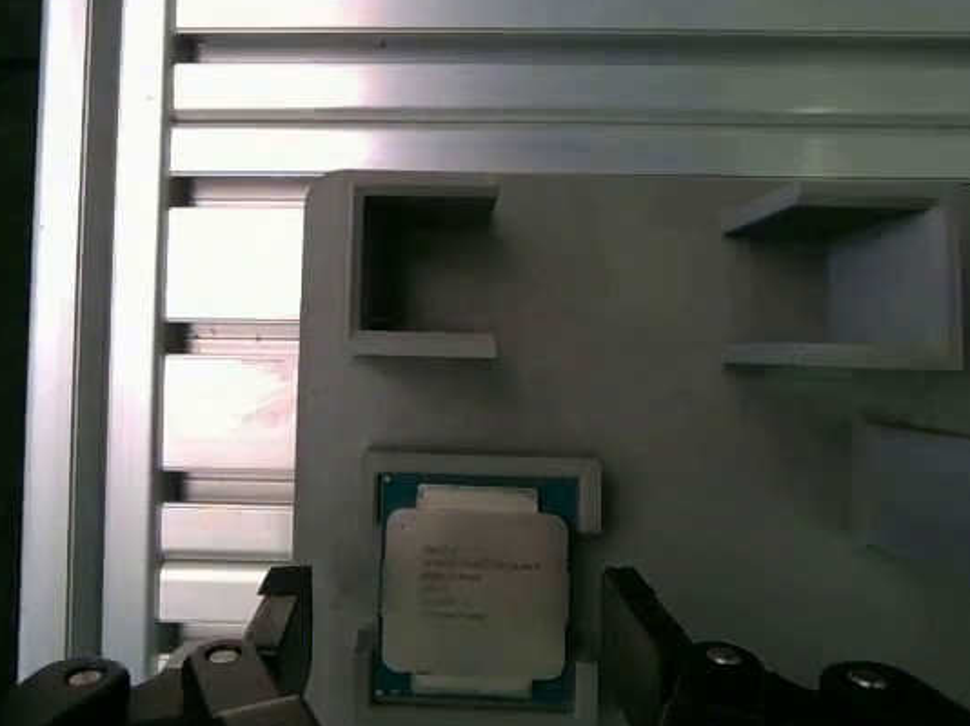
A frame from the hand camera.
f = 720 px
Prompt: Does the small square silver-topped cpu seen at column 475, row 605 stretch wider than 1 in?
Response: Yep

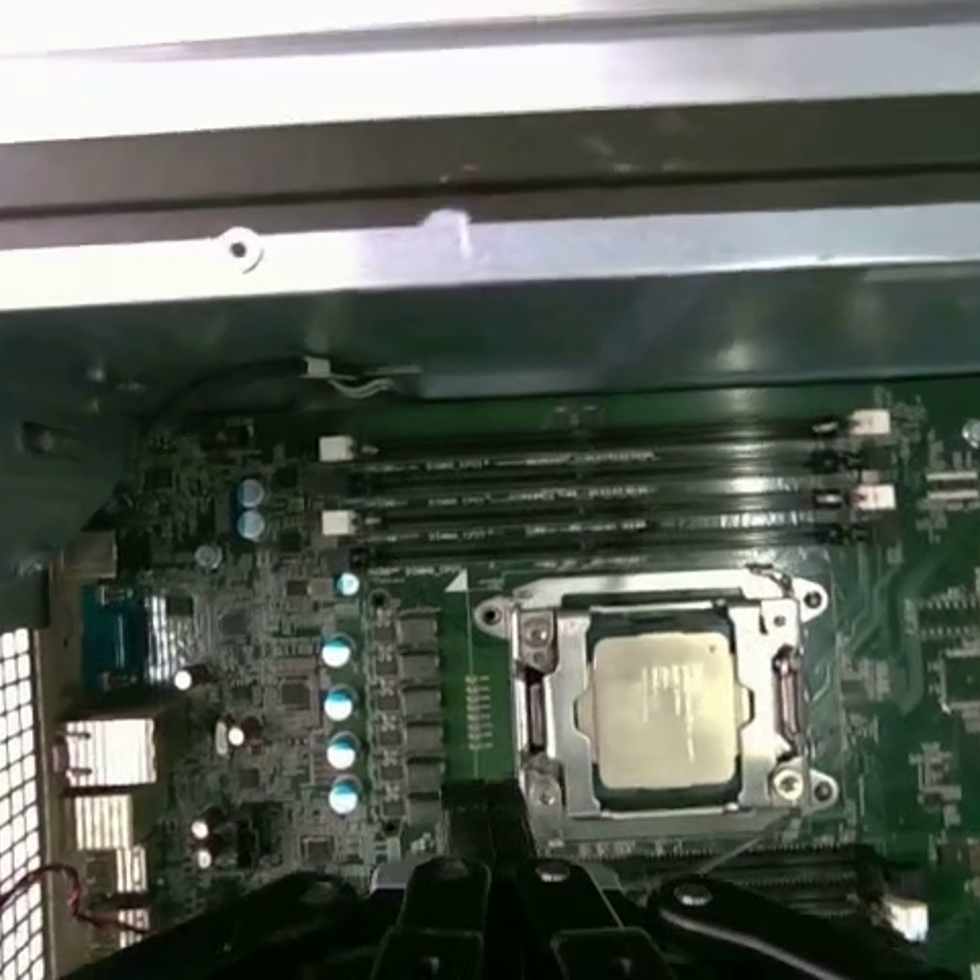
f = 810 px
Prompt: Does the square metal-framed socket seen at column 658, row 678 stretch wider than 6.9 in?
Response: Nope

